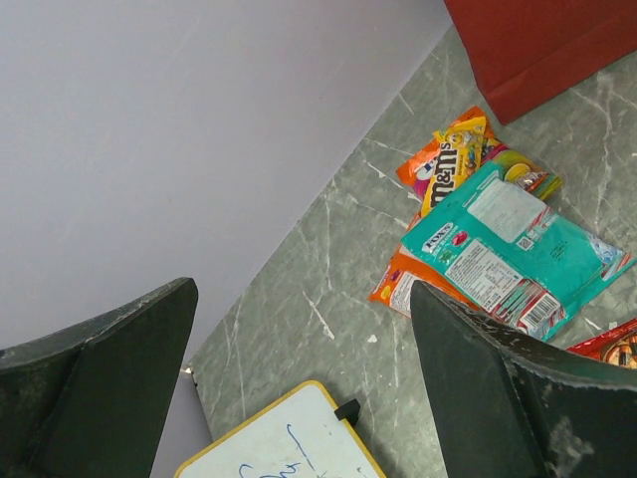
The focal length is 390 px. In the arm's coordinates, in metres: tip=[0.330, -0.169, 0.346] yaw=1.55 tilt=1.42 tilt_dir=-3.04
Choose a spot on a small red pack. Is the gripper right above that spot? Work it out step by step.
Small red pack: at (613, 348)
Spot straight below the gripper: (536, 393)
Error right in the image ≈ 0.072 m
Error up in the image ≈ 0.027 m
Image right, in the arm's axes = (cos(yaw), sin(yaw)) = (cos(1.55), sin(1.55)) = (0.021, 1.000)
Image up, in the arm's axes = (-sin(yaw), cos(yaw)) = (-1.000, 0.021)
Move = error right × image right + error up × image up = 0.072 × (0.021, 1.000) + 0.027 × (-1.000, 0.021) = (-0.025, 0.073) m
Goal = tip + move = (0.330, -0.169) + (-0.025, 0.073) = (0.305, -0.096) m
Distance to move = √((-0.025)² + 0.073²) = 0.077 m
Lined up (within 0.02 m)? 0.077 ≥ 0.02, so no
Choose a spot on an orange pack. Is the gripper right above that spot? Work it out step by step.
Orange pack: at (405, 269)
Spot straight below the gripper: (536, 393)
Error right in the image ≈ -0.104 m
Error up in the image ≈ 0.147 m
Image right, in the arm's axes = (cos(yaw), sin(yaw)) = (cos(1.55), sin(1.55)) = (0.021, 1.000)
Image up, in the arm's axes = (-sin(yaw), cos(yaw)) = (-1.000, 0.021)
Move = error right × image right + error up × image up = -0.104 × (0.021, 1.000) + 0.147 × (-1.000, 0.021) = (-0.149, -0.101) m
Goal = tip + move = (0.330, -0.169) + (-0.149, -0.101) = (0.181, -0.270) m
Distance to move = √((-0.149)² + (-0.101)²) = 0.180 m
Lined up (within 0.02 m)? 0.180 ≥ 0.02, so no
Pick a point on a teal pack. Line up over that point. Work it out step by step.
Teal pack: at (530, 266)
Spot straight below the gripper: (536, 393)
Error right in the image ≈ 0.030 m
Error up in the image ≈ 0.110 m
Image right, in the arm's axes = (cos(yaw), sin(yaw)) = (cos(1.55), sin(1.55)) = (0.021, 1.000)
Image up, in the arm's axes = (-sin(yaw), cos(yaw)) = (-1.000, 0.021)
Move = error right × image right + error up × image up = 0.030 × (0.021, 1.000) + 0.110 × (-1.000, 0.021) = (-0.109, 0.032) m
Goal = tip + move = (0.330, -0.169) + (-0.109, 0.032) = (0.221, -0.137) m
Distance to move = √((-0.109)² + 0.032²) = 0.114 m
Lined up to begin with (within 0.02 m)? 0.114 ≥ 0.02, so no
